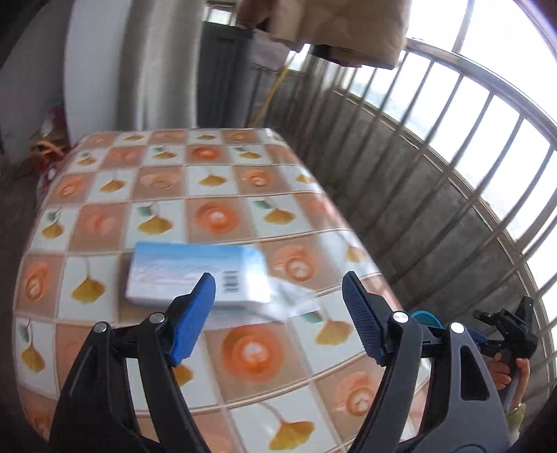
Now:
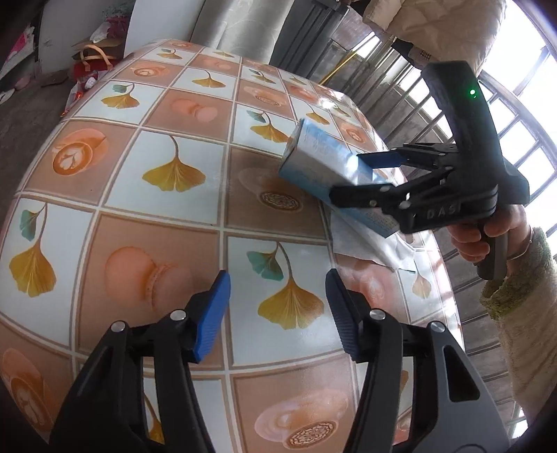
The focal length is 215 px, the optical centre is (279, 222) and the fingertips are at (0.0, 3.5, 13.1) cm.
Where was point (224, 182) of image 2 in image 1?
[117, 288]
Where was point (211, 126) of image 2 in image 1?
[109, 237]
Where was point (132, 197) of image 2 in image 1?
[69, 310]
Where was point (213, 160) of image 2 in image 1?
[110, 270]
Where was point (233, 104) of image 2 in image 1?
[127, 205]
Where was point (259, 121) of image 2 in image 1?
[147, 215]
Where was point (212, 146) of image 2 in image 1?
[109, 258]
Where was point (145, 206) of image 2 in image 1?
[76, 316]
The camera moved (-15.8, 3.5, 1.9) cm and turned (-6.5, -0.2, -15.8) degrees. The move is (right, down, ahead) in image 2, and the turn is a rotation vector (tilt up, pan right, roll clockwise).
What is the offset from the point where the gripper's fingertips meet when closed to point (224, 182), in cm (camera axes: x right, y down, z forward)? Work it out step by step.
Match in image 1: (117, 288)
Lens distortion: too large to triangulate
Depth ~ 17.7 cm
Right of the camera ~ -4.7 cm
Down from the camera ~ -3.4 cm
Offset = (right, down, depth) - fingertips = (-4.7, -3.4, 17.7) - (0.0, 3.5, 13.1) = (-4.7, -6.9, 4.6) cm
Between the fingers? no
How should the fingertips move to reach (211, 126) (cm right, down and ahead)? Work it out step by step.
Match in image 1: (109, 237)
Lens distortion: too large to triangulate
Depth ~ 20.9 cm
Right of the camera ~ -7.4 cm
Down from the camera ~ -10.4 cm
Offset = (right, down, depth) - fingertips = (-7.4, -10.4, 20.9) - (0.0, 3.5, 13.1) = (-7.4, -13.9, 7.8) cm
Between the fingers? no
